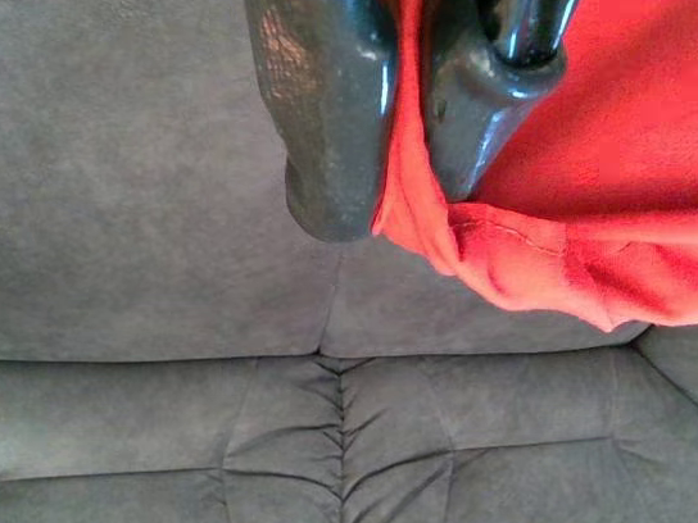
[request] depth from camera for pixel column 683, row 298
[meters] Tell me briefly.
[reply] Pixel column 683, row 298 is at a depth of 0.085 m.
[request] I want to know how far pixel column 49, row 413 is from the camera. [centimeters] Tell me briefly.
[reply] Pixel column 49, row 413 has a depth from the camera of 60.6 cm.
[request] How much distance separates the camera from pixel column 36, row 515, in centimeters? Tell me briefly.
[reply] The camera sees pixel column 36, row 515 at a depth of 57.7 cm.
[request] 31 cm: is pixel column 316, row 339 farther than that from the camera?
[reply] yes
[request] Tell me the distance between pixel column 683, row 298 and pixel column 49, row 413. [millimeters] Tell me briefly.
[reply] Measured point to point, pixel column 683, row 298 and pixel column 49, row 413 are 683 mm apart.
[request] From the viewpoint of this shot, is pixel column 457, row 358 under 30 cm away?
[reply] no
